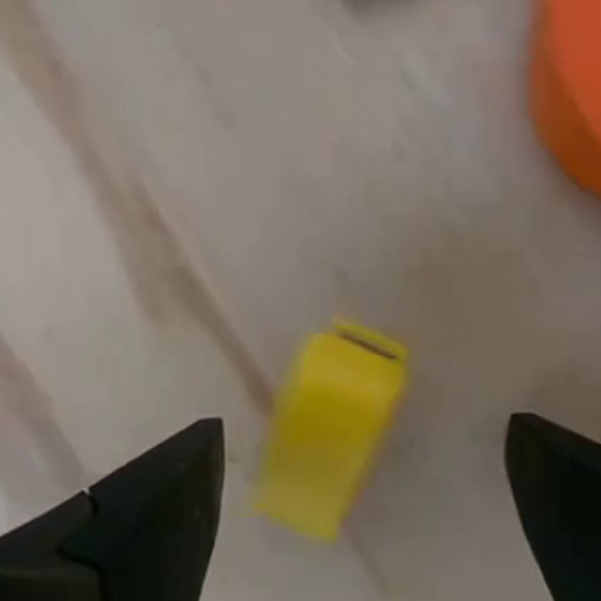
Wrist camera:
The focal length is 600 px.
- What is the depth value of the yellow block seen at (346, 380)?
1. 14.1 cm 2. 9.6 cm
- 2.
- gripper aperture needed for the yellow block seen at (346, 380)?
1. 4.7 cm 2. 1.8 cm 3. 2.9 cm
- 2.
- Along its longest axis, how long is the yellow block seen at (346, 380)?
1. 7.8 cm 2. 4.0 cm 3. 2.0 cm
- 2.
